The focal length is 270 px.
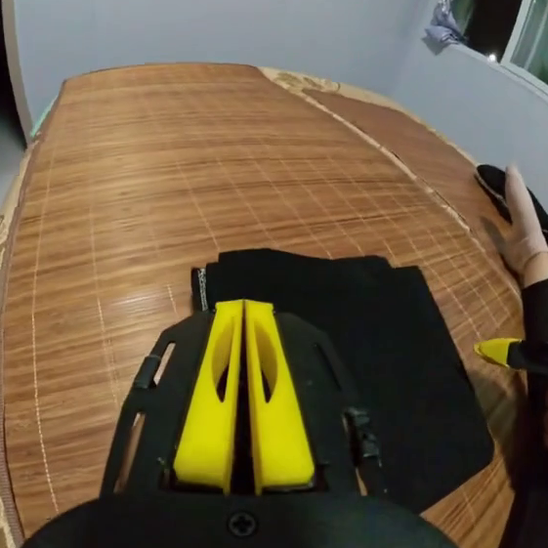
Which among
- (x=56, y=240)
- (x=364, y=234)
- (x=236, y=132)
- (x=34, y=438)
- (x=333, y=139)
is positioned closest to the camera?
(x=34, y=438)

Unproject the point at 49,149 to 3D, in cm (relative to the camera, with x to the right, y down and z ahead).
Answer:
(-54.0, -33.1, 50.6)

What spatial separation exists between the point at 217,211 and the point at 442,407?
0.467m

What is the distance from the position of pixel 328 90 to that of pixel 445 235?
126.1cm

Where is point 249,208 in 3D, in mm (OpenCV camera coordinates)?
(-43, -119, 494)

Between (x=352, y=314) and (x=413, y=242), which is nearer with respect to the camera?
(x=352, y=314)

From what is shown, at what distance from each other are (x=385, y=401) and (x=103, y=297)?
38.1 centimetres

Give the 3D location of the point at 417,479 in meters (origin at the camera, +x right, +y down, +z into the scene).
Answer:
(0.183, 0.238, 0.250)

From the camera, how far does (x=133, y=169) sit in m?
0.501

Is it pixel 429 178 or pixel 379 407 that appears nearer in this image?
pixel 379 407

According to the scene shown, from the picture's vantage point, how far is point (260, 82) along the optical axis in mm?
1204

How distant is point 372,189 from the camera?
663 mm

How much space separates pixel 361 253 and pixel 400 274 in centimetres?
7.7

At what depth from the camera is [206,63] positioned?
53.31 inches

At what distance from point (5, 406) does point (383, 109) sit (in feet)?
6.499

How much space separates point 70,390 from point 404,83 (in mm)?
3748

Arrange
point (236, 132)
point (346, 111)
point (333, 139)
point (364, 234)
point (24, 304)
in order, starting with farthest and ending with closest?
point (346, 111), point (333, 139), point (236, 132), point (364, 234), point (24, 304)

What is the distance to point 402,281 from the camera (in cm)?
44.5

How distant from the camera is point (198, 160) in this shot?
0.567 m

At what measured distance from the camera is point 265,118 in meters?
0.832

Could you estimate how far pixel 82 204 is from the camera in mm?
405

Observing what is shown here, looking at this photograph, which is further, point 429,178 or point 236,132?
point 429,178

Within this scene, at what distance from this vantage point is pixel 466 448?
0.932ft
